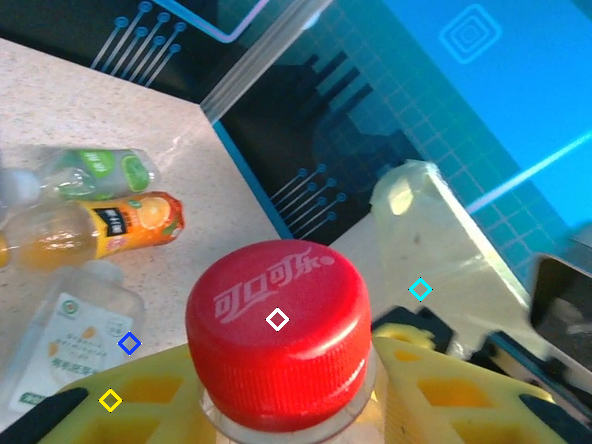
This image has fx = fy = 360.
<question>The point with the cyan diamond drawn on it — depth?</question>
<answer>approx. 33.7 centimetres</answer>
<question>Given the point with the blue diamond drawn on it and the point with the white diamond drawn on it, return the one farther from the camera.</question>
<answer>the point with the blue diamond drawn on it</answer>
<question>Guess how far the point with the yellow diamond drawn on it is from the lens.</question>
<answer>approx. 6.0 centimetres</answer>
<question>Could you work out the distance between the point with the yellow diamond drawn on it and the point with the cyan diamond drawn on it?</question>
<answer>approx. 31.6 centimetres</answer>
